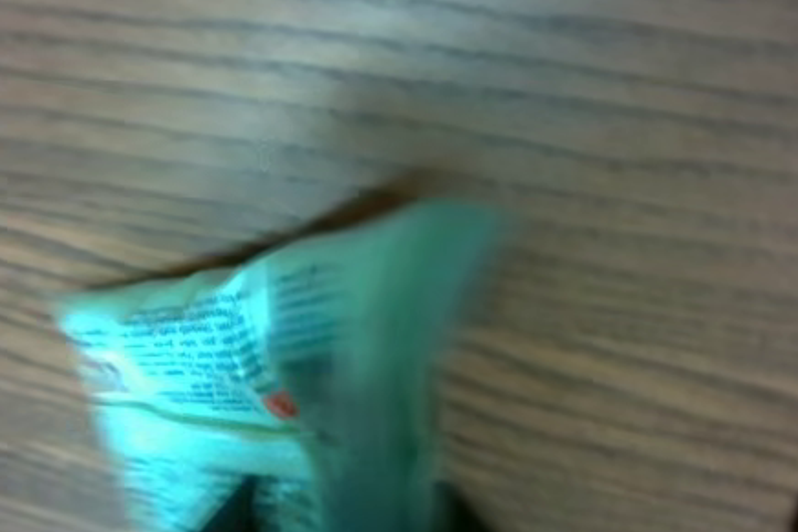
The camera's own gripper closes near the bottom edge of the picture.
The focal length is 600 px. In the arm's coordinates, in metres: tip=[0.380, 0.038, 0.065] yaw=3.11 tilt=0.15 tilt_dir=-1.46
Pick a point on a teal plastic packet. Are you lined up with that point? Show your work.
Teal plastic packet: at (258, 373)
Spot straight below the gripper: (358, 381)
Error right in the image ≈ -0.024 m
Error up in the image ≈ 0.000 m
Image right, in the arm's axes = (cos(yaw), sin(yaw)) = (cos(3.11), sin(3.11)) = (-1.000, 0.032)
Image up, in the arm's axes = (-sin(yaw), cos(yaw)) = (-0.032, -1.000)
Move = error right · image right + error up · image up = -0.024 · (-1.000, 0.032) + 0.000 · (-0.032, -1.000) = (0.024, -0.001) m
Goal = tip + move = (0.380, 0.038) + (0.024, -0.001) = (0.404, 0.037) m
Length of the move = √(0.024² + (-0.001)²) = 0.024 m
Lined up (within 0.02 m)? 0.024 ≥ 0.02, so no
